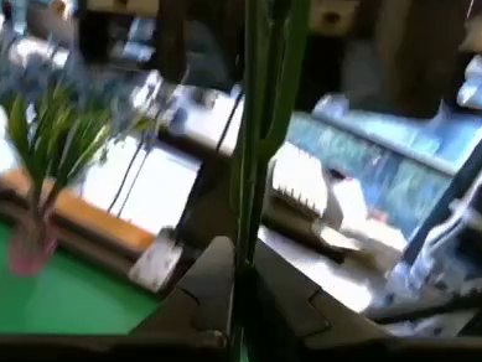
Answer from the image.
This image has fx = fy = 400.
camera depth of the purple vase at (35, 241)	509 millimetres
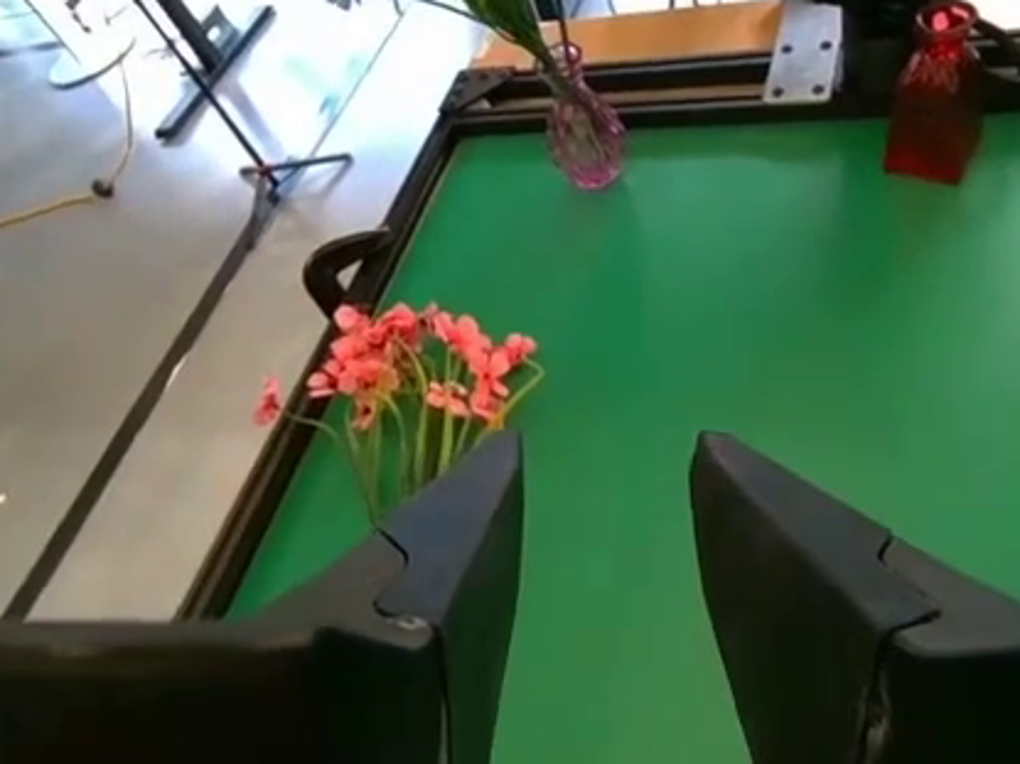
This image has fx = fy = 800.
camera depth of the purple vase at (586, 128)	596 millimetres
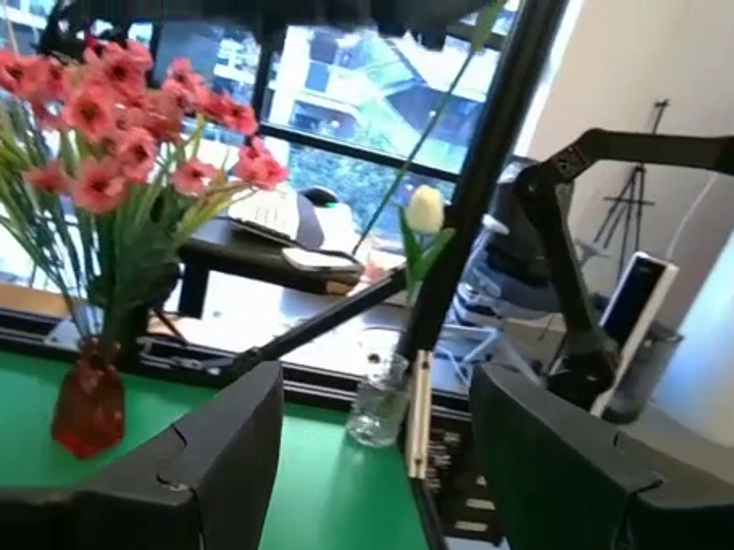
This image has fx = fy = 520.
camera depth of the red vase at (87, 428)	491 millimetres
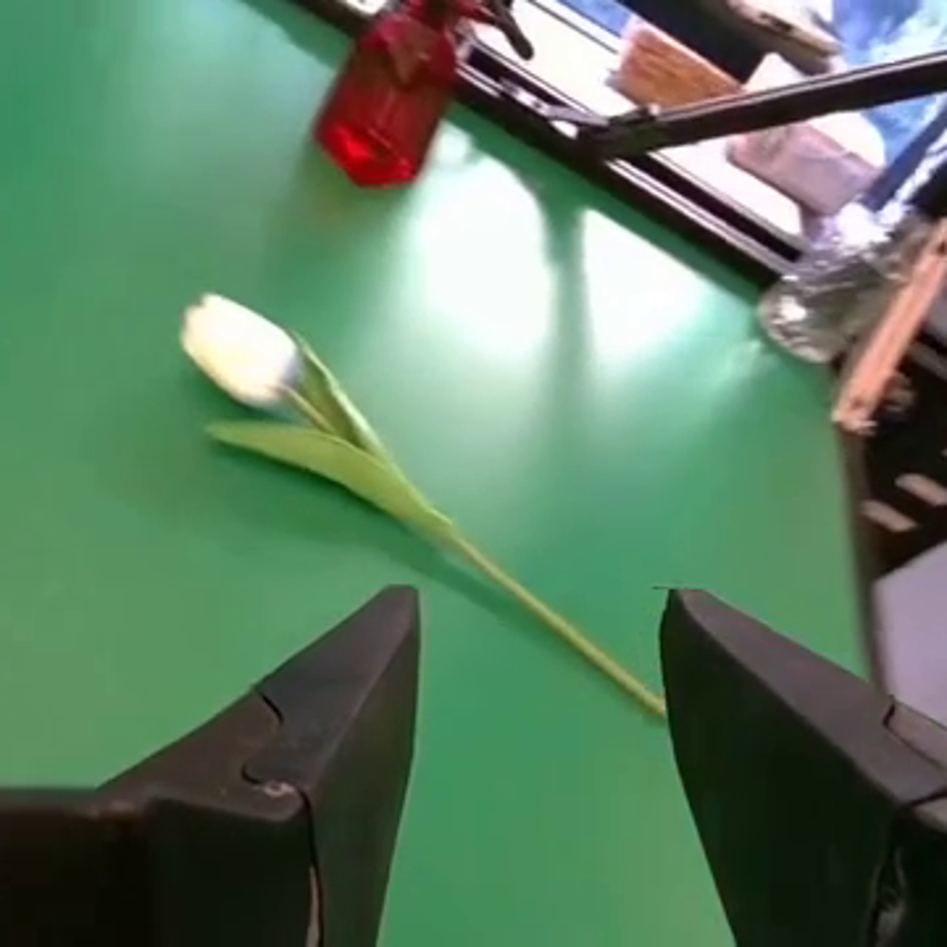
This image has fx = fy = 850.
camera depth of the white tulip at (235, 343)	330 millimetres
